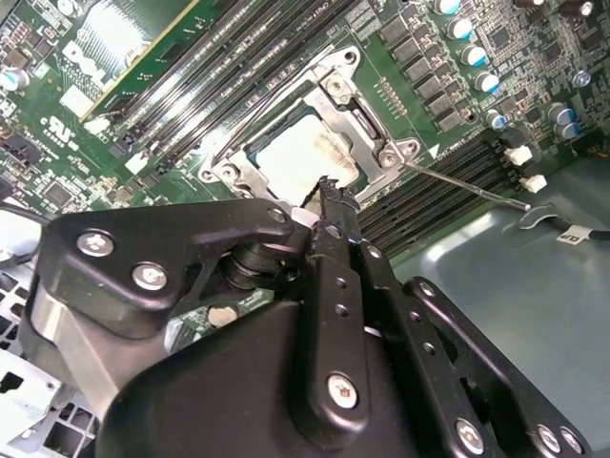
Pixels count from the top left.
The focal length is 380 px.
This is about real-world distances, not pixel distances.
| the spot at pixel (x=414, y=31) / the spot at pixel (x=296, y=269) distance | 12 cm |
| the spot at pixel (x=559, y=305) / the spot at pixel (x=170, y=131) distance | 20 cm |
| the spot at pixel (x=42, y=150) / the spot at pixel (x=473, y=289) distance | 24 cm |
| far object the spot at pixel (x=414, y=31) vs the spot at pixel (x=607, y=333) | the spot at pixel (x=414, y=31) |
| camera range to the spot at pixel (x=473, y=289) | 20 cm |
